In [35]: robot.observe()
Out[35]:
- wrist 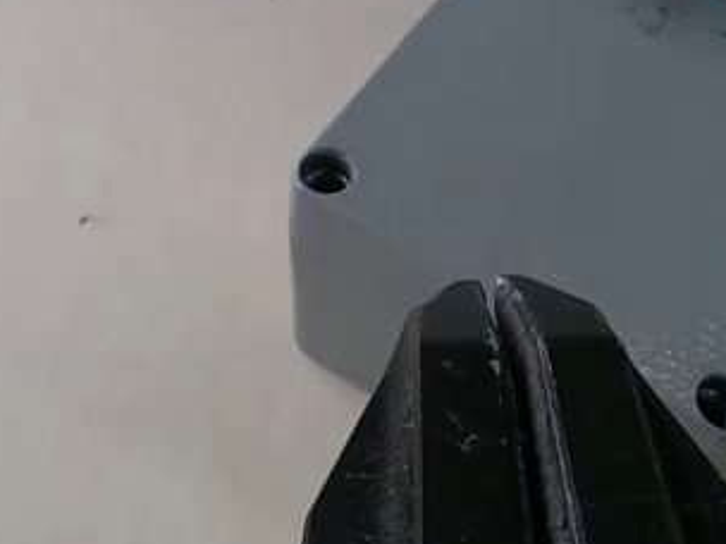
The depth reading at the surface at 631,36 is 0.154 m.
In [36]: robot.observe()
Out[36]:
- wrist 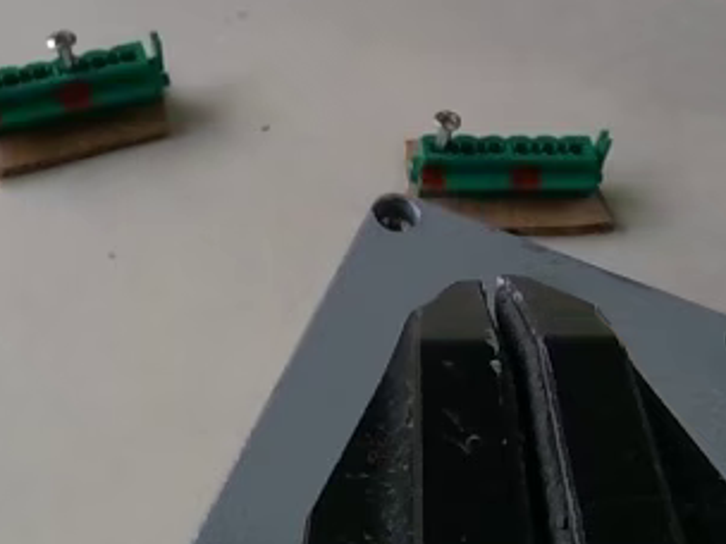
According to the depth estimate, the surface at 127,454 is 0.192 m from the camera.
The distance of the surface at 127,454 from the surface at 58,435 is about 0.015 m.
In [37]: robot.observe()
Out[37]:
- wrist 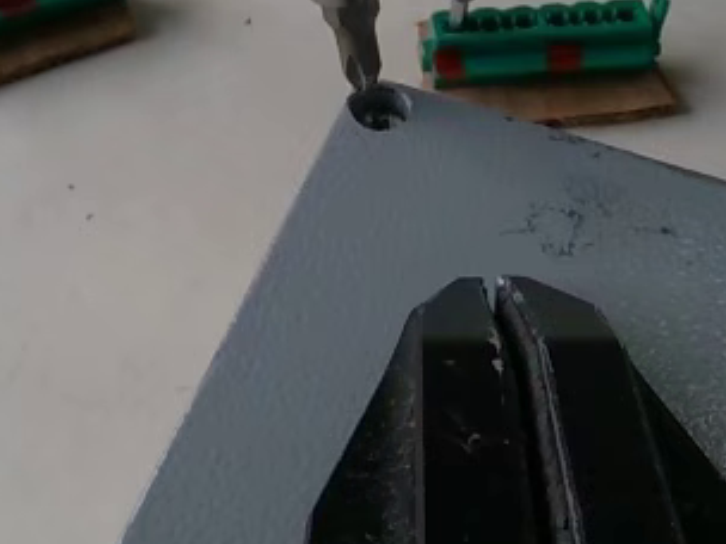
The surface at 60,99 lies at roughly 0.195 m from the camera.
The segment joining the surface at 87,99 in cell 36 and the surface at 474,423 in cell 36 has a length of 0.184 m.
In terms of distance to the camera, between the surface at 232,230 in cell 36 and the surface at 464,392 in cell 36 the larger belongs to the surface at 232,230 in cell 36.
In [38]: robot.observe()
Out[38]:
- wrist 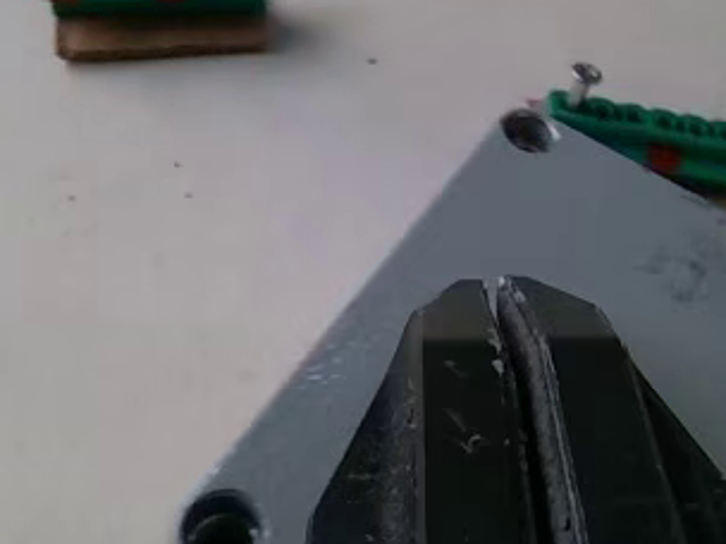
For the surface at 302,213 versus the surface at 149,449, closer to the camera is the surface at 149,449.
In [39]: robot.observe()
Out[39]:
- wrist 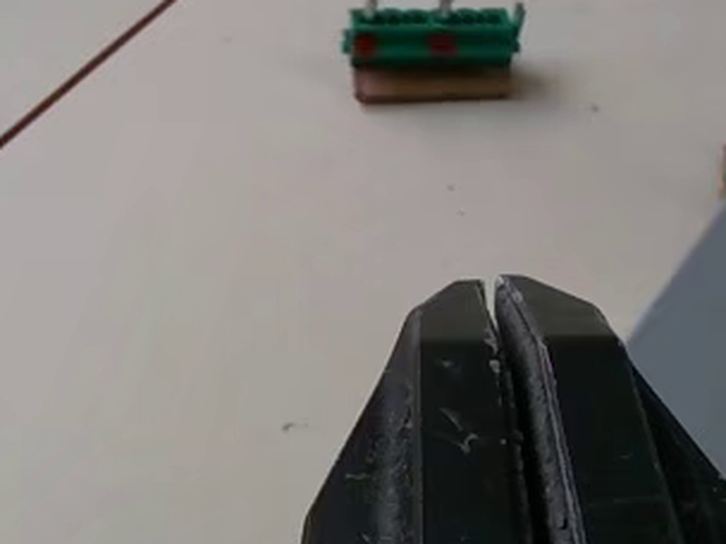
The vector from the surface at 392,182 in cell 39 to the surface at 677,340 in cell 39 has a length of 0.103 m.
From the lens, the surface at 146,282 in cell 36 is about 0.216 m away.
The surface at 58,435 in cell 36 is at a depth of 0.193 m.
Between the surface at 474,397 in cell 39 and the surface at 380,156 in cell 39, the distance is 0.177 m.
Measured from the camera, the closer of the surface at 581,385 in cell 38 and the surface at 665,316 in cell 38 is the surface at 581,385 in cell 38.
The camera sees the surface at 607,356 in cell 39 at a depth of 0.075 m.
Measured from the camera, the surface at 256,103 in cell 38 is 0.202 m away.
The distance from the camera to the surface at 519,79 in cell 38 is 0.218 m.
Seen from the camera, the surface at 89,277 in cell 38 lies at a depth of 0.171 m.
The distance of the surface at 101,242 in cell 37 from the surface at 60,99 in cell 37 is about 0.037 m.
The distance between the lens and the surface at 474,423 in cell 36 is 0.069 m.
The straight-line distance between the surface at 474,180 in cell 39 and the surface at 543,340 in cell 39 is 0.169 m.
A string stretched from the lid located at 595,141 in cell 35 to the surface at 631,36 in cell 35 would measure 0.024 m.
